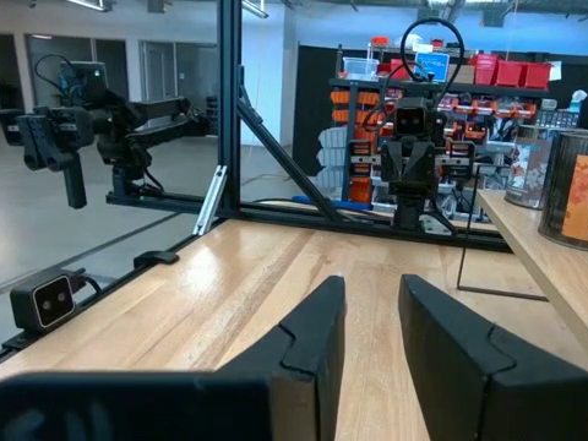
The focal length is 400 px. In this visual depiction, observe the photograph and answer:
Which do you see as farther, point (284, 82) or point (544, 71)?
point (284, 82)

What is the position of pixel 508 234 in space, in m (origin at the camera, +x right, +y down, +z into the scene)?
(0.194, 0.013, 0.338)

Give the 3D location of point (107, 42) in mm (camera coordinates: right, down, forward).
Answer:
(-2041, -1963, 4555)

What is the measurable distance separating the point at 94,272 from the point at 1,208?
3.429 m

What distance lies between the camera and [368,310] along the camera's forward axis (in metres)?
0.489

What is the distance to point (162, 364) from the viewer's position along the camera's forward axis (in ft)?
1.270

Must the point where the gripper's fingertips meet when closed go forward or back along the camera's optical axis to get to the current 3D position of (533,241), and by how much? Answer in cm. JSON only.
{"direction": "forward", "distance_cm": 20.7}

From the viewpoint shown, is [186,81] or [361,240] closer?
[361,240]

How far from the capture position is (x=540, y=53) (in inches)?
163.41

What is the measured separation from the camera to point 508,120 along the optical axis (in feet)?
6.827

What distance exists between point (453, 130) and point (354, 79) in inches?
34.08

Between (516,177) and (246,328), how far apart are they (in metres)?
0.350

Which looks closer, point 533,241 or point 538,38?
point 533,241

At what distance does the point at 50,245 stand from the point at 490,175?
9.166 ft

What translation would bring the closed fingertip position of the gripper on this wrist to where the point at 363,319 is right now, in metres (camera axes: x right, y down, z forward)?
(0.062, 0.099, 0.360)

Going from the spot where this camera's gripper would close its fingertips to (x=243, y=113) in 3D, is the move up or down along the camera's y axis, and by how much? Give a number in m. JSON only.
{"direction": "up", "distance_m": 0.222}

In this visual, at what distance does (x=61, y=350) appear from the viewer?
40.4 cm

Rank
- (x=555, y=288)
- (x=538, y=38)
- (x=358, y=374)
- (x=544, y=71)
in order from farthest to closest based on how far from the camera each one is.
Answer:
1. (x=538, y=38)
2. (x=544, y=71)
3. (x=358, y=374)
4. (x=555, y=288)

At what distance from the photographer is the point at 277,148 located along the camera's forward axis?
2.523 ft

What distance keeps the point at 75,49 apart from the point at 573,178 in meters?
5.360

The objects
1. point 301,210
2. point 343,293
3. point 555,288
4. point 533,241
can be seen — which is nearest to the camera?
point 343,293

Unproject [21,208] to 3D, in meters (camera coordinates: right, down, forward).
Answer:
(-2.167, -0.092, 3.371)

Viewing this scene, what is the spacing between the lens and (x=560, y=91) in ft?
13.379

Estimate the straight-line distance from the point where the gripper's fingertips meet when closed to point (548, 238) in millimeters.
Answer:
290

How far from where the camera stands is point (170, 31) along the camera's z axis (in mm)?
4485

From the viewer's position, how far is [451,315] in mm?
76

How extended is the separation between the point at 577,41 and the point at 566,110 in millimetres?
794
